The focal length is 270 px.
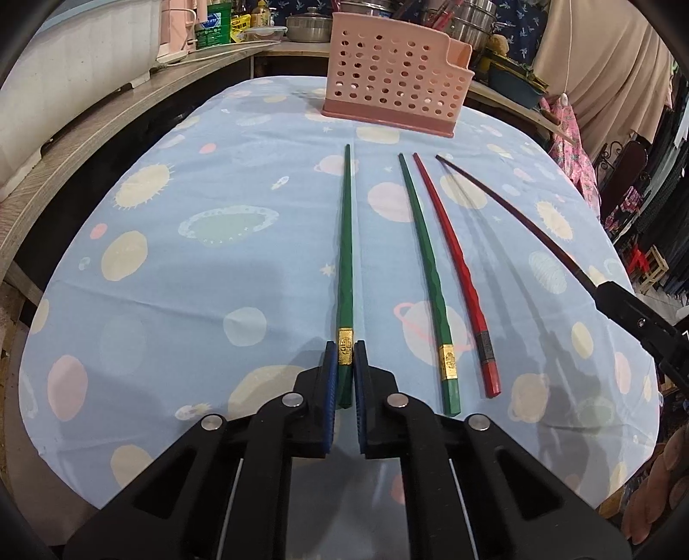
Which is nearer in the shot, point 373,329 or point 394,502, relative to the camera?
point 394,502

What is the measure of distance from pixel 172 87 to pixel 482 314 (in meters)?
0.437

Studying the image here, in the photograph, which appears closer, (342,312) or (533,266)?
(342,312)

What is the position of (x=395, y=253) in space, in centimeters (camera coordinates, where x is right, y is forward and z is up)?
(3.3, 17.3, 1.7)

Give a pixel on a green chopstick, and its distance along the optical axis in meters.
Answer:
(430, 274), 0.165 meters

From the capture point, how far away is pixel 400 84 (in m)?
0.257

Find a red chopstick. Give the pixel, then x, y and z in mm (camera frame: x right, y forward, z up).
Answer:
(466,280), at (81, 165, -1)

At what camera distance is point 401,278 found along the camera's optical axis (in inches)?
6.41

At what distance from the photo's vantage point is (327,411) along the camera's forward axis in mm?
76

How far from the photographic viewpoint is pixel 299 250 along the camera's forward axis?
16.6 cm

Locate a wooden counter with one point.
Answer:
(108,125)

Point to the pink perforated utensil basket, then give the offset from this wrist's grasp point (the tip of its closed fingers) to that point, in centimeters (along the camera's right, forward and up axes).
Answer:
(396,73), offset (6.1, 11.2, 28.0)

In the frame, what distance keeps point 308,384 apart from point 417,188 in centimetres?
19.2

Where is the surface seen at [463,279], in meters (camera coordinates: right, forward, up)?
(0.079, 0.166, 0.000)

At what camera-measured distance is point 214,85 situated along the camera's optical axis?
0.379m

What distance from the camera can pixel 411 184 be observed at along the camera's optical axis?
0.218 meters

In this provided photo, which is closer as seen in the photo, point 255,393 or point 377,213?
point 255,393

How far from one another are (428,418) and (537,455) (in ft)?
0.393

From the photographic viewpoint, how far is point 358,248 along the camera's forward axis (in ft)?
0.566

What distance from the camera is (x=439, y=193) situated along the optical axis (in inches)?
8.68

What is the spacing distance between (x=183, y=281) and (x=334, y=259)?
98 millimetres
